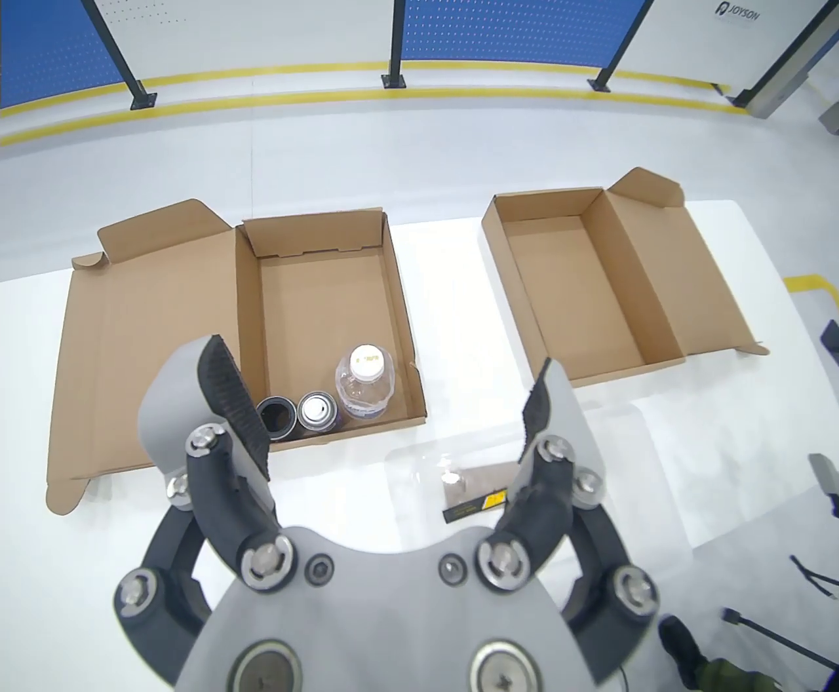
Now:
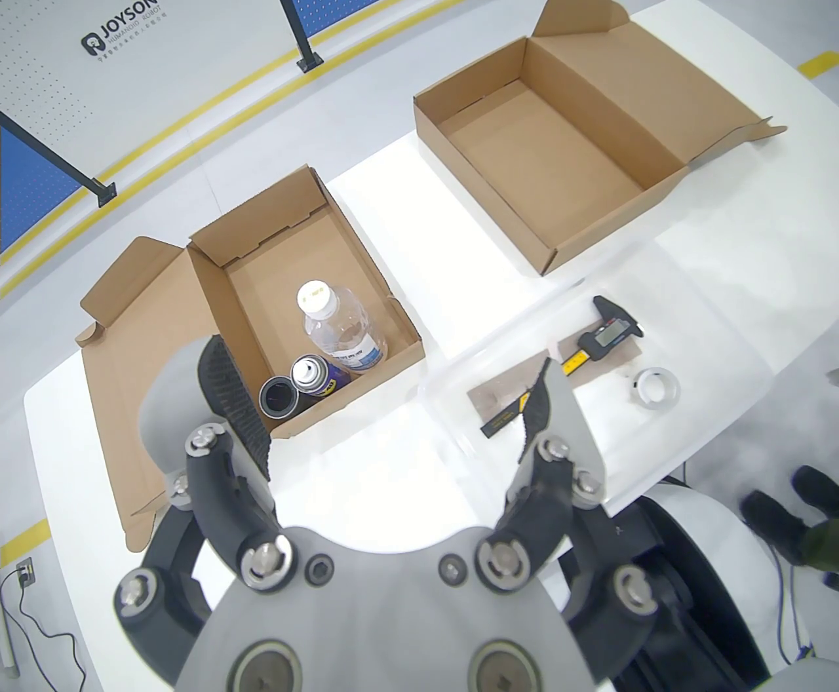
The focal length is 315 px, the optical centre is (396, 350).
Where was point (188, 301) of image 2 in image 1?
[216, 281]
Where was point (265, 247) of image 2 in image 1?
[308, 258]
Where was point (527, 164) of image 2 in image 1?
[560, 292]
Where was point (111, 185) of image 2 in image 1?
[153, 94]
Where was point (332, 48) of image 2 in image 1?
[419, 80]
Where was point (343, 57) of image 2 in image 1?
[425, 93]
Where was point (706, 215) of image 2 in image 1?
[681, 398]
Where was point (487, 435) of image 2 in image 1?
[447, 520]
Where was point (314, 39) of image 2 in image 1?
[407, 64]
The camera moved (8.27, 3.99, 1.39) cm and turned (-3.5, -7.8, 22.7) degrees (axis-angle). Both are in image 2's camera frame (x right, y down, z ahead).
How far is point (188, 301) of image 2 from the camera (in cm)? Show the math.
Same point in image 1: (216, 281)
Lens distortion: small
Without the rotation = (216, 281) rotated by (3.5, 7.8, -22.7) degrees = (252, 329)
Disparity in x = 252 − 188 = 64 px
Pixels from centre = 252 − 396 = -144 px
Depth = (focal length × move right − pixels from centre × move ahead) ÷ disparity = (315 × 8.27 − (-144) × 1.39) ÷ 64 = (2605.05 − (-200.16)) ÷ 64 = 2805.21 ÷ 64 = 43.8 cm
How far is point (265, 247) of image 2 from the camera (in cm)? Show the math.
Same point in image 1: (308, 258)
Lens distortion: small
Without the rotation = (308, 258) rotated by (3.5, 7.8, -22.7) degrees = (319, 273)
Disparity in x = 319 − 265 = 54 px
Pixels from centre = 319 − 396 = -77 px
Depth = (focal length × move right − pixels from centre × move ahead) ÷ disparity = (315 × 8.27 − (-77) × 1.39) ÷ 54 = (2605.05 − (-107.03)) ÷ 54 = 2712.08 ÷ 54 = 50.2 cm
